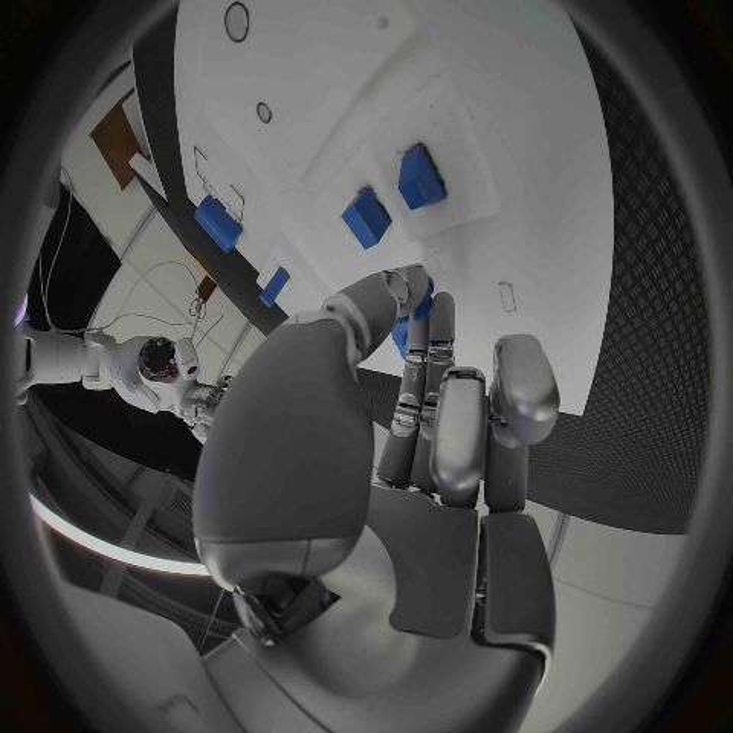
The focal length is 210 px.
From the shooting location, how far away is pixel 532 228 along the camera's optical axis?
0.070 meters

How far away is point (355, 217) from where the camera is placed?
0.311 feet

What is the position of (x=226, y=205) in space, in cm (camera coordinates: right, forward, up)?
(-15.8, 17.0, 14.2)

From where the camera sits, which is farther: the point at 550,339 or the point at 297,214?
the point at 297,214

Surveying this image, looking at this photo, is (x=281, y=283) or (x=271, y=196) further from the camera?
(x=281, y=283)

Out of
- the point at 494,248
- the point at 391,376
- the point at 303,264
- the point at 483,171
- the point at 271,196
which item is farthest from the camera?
the point at 391,376

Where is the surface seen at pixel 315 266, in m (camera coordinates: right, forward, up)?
(-0.055, 0.194, 0.080)

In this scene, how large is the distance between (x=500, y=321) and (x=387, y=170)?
0.102m

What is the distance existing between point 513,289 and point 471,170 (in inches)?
2.39

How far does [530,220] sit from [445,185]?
0.041m

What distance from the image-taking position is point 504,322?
0.395 ft

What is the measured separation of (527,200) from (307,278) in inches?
7.57

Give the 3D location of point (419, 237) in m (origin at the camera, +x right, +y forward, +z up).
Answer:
(0.027, 0.103, 0.056)

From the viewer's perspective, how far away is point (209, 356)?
57.55 inches

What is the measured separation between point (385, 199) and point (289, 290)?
19.0 cm

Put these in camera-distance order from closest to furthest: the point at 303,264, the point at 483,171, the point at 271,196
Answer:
the point at 483,171 < the point at 271,196 < the point at 303,264

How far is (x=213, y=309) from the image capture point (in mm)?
1397

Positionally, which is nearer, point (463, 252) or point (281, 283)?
point (463, 252)

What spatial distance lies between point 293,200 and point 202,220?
14.6 centimetres

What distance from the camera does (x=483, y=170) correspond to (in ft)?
0.208

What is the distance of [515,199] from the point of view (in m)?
0.066

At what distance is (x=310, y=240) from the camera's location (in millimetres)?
166

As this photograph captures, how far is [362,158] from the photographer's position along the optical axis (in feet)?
0.273
